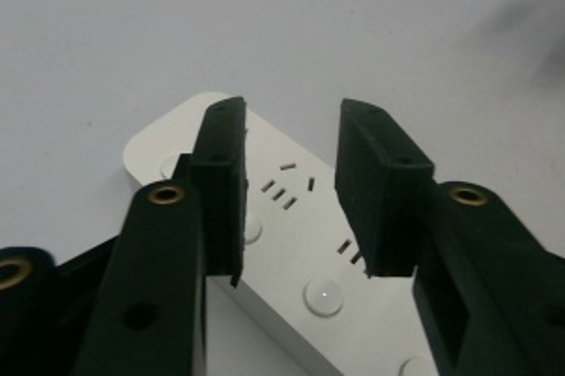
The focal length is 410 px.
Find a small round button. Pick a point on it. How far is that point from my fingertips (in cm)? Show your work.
Where the fingertips would meet: pixel (300, 159), depth ≈ 11.2 cm
Small round button: pixel (322, 294), depth ≈ 15.4 cm
Ahead = object depth - fingertip depth = 15.4 - 11.2 = 4.2 cm
Right of the fingertips ≈ 1.2 cm
Down from the fingertips ≈ 5.2 cm
Distance = √(ahead² + right² + down²) = √(4.2² + 1.2² + 5.2²) = 6.8 cm
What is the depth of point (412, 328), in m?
0.148
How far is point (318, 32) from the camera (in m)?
0.307
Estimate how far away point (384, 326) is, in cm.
14.8
